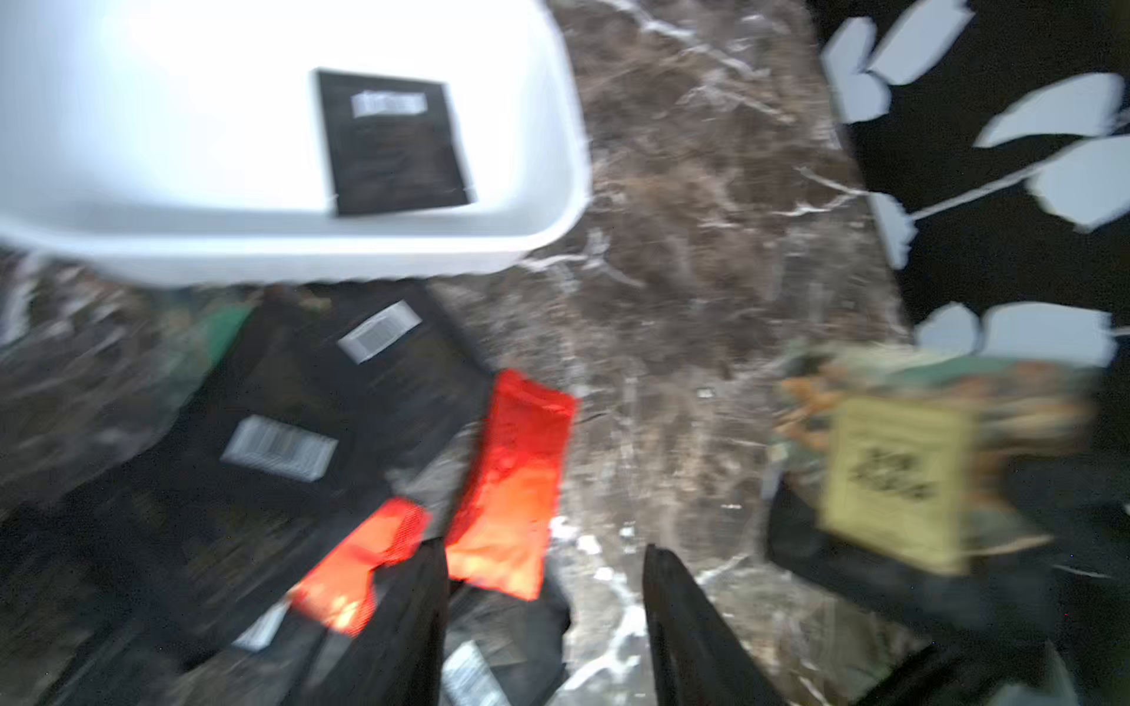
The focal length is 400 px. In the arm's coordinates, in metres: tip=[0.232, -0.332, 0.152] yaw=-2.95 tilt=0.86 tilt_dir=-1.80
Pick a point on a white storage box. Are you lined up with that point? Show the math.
White storage box: pixel (538, 152)
Going straight down, the gripper lands at: (452, 516)
Gap right in the image: about 0.029 m
Gap up in the image: about 0.189 m
Image right, in the arm's axes = (cos(yaw), sin(yaw)) = (cos(-2.95), sin(-2.95)) = (-0.982, -0.190)
Image up, in the arm's axes = (-sin(yaw), cos(yaw)) = (0.190, -0.982)
Move = gap right * image right + gap up * image up = 0.029 * (-0.982, -0.190) + 0.189 * (0.190, -0.982) = (0.007, -0.191) m
Goal = tip + move = (0.232, -0.332) + (0.007, -0.191) = (0.239, -0.523) m
Distance to move = sqrt(0.007^2 + (-0.191)^2) = 0.191 m
Lined up (within 0.02 m)? 0.191 >= 0.02, so no
